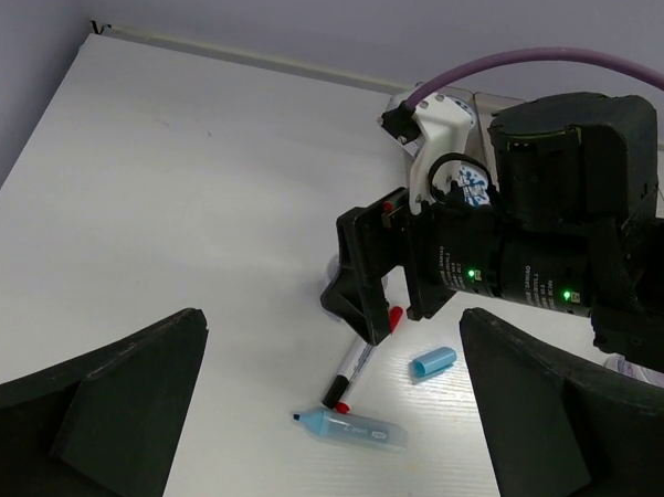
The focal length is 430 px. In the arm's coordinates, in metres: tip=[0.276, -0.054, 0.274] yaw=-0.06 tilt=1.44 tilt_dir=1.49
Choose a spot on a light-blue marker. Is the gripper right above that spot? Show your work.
Light-blue marker: at (325, 423)
Going straight down, the gripper lands at: (283, 445)
Gap right in the picture ≈ 0.033 m
Gap up in the picture ≈ 0.017 m
Picture right, in the arm's axes = (cos(yaw), sin(yaw)) = (cos(-0.06), sin(-0.06)) = (0.998, -0.060)
Picture up, in the arm's axes = (-sin(yaw), cos(yaw)) = (0.060, 0.998)
Move = gap right × picture right + gap up × picture up = 0.033 × (0.998, -0.060) + 0.017 × (0.060, 0.998) = (0.034, 0.015) m
New position = tip + move = (0.276, -0.054) + (0.034, 0.015) = (0.310, -0.039) m
Distance to move = √(0.034² + 0.015²) = 0.037 m
Lined up (within 0.02 m)? 0.037 ≥ 0.02, so no
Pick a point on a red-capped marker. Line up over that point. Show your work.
Red-capped marker: at (341, 406)
Going straight down, the gripper lands at: (283, 445)
Gap right in the picture ≈ 0.048 m
Gap up in the picture ≈ 0.032 m
Picture right, in the arm's axes = (cos(yaw), sin(yaw)) = (cos(-0.06), sin(-0.06)) = (0.998, -0.060)
Picture up, in the arm's axes = (-sin(yaw), cos(yaw)) = (0.060, 0.998)
Move = gap right × picture right + gap up × picture up = 0.048 × (0.998, -0.060) + 0.032 × (0.060, 0.998) = (0.050, 0.029) m
New position = tip + move = (0.276, -0.054) + (0.050, 0.029) = (0.326, -0.025) m
Distance to move = √(0.050² + 0.029²) = 0.058 m
Lined up already (within 0.02 m)? 0.058 ≥ 0.02, so no
